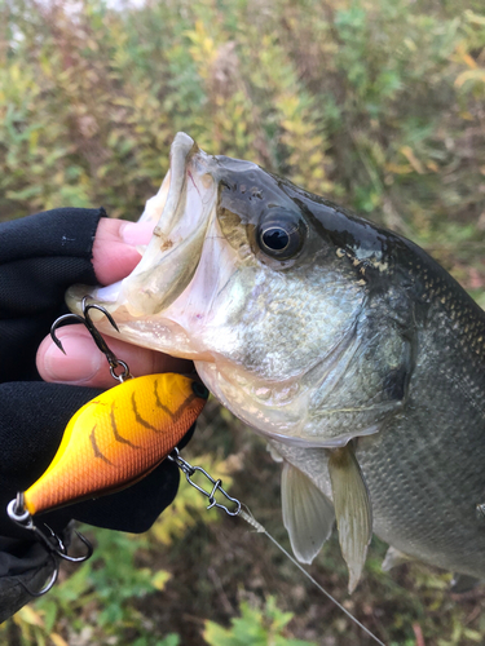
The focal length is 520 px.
Which one is closer to the lens, point (441, 397) or the crankbait lure near (109, 441), in this image? Answer in JSON. -> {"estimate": "crankbait lure near (109, 441)"}
What's the range from the camera to point (375, 314)? (in mm) Answer in JSON. -> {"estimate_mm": 154}
Estimate the camera's range to point (197, 166). (in mm) Answer in JSON. -> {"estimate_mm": 146}
